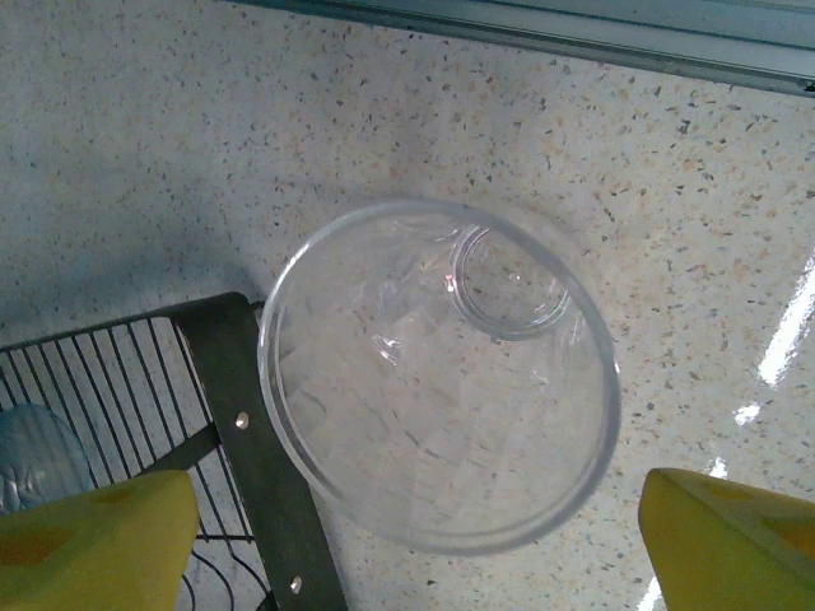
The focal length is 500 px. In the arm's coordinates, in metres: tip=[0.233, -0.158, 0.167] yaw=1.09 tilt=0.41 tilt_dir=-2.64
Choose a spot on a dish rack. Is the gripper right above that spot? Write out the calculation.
Dish rack: pixel (157, 388)
Going straight down, the gripper lands at: (529, 309)
Gap right in the image ≈ -0.244 m
Gap up in the image ≈ -0.072 m
Image right, in the arm's axes = (cos(yaw), sin(yaw)) = (cos(1.09), sin(1.09)) = (0.462, 0.887)
Image up, in the arm's axes = (-sin(yaw), cos(yaw)) = (-0.887, 0.462)
Move = gap right · image right + gap up · image up = -0.244 · (0.462, 0.887) + (-0.072) · (-0.887, 0.462) = (-0.049, -0.250) m
New position = tip + move = (0.233, -0.158) + (-0.049, -0.250) = (0.184, -0.408) m
Distance to move = √((-0.049)² + (-0.250)²) = 0.255 m
Lined up (within 0.02 m)? 0.255 ≥ 0.02, so no
